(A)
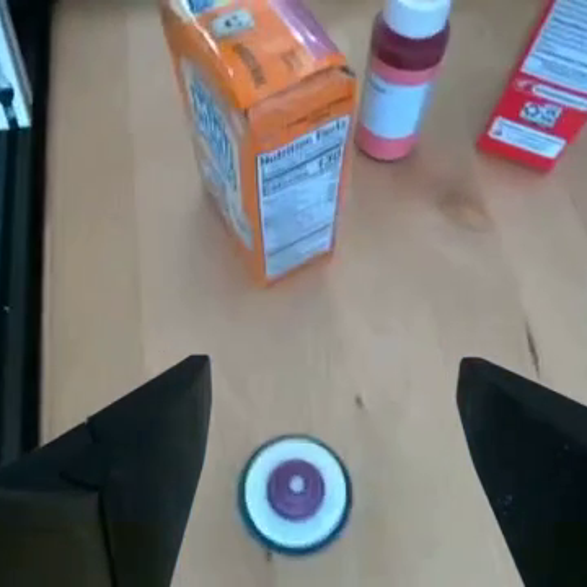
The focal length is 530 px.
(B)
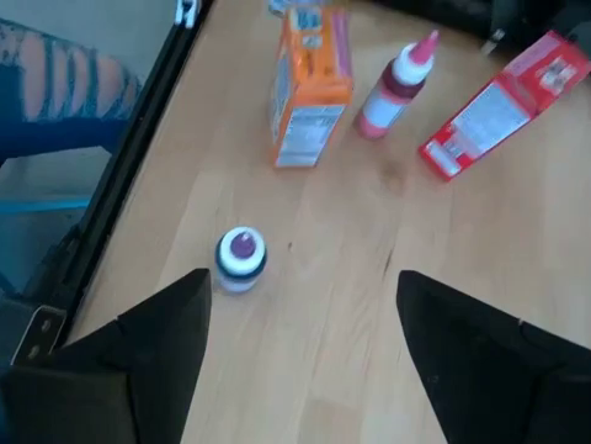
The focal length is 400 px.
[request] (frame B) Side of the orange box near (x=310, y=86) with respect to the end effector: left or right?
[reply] Right
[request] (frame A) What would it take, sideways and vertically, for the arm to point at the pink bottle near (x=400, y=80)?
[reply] 3.9cm to the right, then 6.1cm up
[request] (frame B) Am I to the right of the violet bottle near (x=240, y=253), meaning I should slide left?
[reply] Yep
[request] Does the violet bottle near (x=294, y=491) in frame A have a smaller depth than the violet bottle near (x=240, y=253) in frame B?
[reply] Yep
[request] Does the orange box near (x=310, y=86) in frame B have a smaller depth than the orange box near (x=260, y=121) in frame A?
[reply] Nope
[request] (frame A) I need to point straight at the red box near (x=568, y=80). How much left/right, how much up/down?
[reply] 11.4cm to the right, then 6.1cm up
